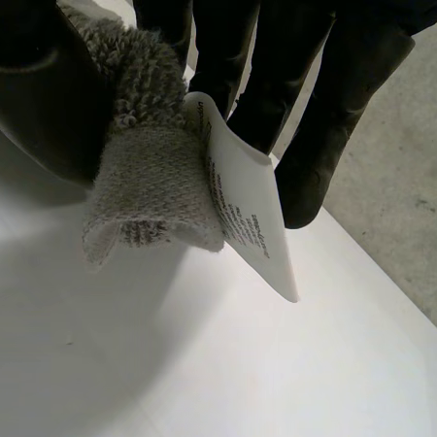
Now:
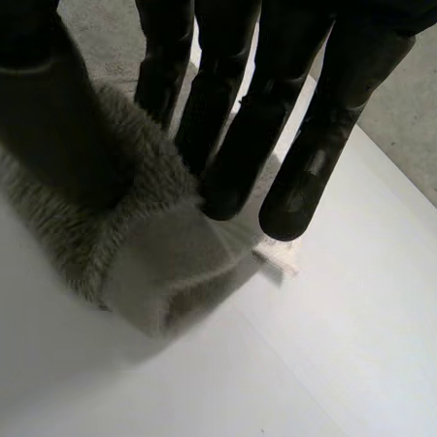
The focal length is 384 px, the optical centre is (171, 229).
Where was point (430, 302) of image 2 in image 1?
[399, 416]
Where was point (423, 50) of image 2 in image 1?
[385, 149]
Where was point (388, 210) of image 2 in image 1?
[357, 308]
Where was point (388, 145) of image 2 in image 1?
[359, 234]
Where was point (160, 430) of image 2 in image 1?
out of view
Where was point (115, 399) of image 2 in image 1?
out of view
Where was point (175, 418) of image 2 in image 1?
out of view
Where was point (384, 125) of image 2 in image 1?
[354, 215]
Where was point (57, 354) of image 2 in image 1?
out of view
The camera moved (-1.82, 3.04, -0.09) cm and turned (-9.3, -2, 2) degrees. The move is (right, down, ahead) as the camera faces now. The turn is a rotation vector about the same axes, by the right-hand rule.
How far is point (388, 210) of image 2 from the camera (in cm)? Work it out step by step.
Match in image 1: (357, 308)
Lens distortion: small
Corrected for the turn = (357, 308) rotated by (9.3, 2, -2) degrees = (372, 239)
Shift in y = 239 - 210 = 29 px
Pixels from centre = 239 - 229 = 10 px
Depth = (focal length · move down - pixels from centre · move ahead) / shift = (384 · 3.04 - 10 · (-0.09)) / 29 = (1167.36 - (-0.9)) / 29 = 1168.26 / 29 = 40.3 cm
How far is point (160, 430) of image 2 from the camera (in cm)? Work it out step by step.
Match in image 1: out of view, so can't triangulate
Estimated depth ≈ 11.4 cm
